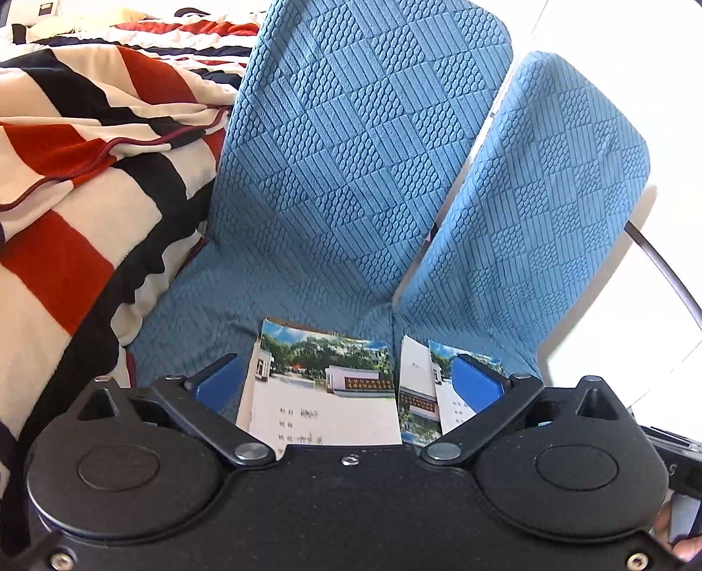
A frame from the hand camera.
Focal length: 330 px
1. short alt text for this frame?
Wrist view of booklets on a blue quilted surface
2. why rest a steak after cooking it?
so it keeps more of its juices
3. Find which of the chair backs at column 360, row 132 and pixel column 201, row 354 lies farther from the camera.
the chair backs at column 360, row 132
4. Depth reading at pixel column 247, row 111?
421 mm
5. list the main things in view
gripper, blue-covered seat, booklets, striped blanket
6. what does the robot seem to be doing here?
It seems to be reaching for the paper booklets or sorting them.
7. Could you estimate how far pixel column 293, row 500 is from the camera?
47 mm
